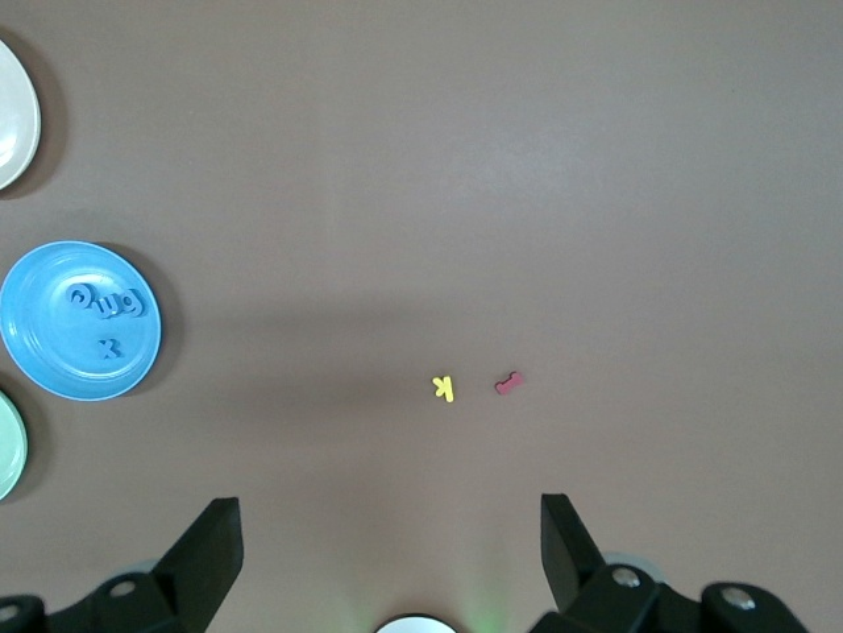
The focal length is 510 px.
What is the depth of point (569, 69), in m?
0.575
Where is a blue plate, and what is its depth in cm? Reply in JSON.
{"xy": [81, 317], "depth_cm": 63.0}
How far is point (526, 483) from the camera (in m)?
0.667
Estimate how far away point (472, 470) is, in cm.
66.5
